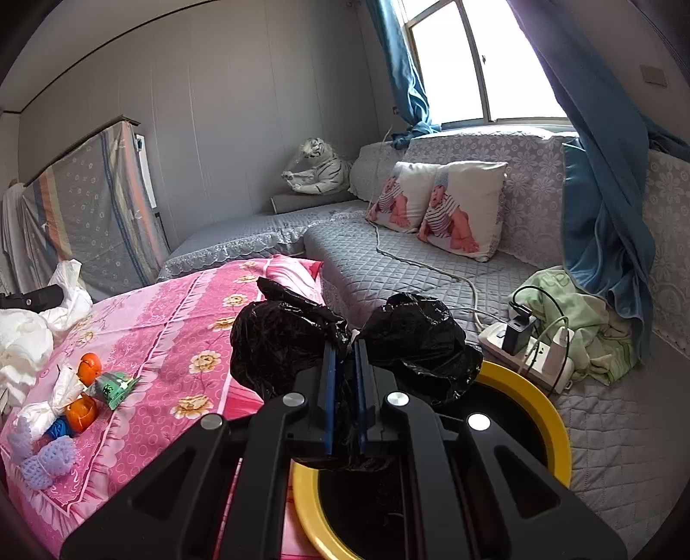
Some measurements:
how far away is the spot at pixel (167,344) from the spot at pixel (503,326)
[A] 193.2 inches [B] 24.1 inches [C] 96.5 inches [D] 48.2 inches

[B]

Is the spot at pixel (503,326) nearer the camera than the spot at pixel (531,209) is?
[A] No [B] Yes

[B]

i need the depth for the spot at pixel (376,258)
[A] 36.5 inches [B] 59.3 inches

[A]

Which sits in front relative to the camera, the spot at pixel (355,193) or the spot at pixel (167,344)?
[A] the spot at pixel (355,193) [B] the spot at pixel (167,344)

[B]

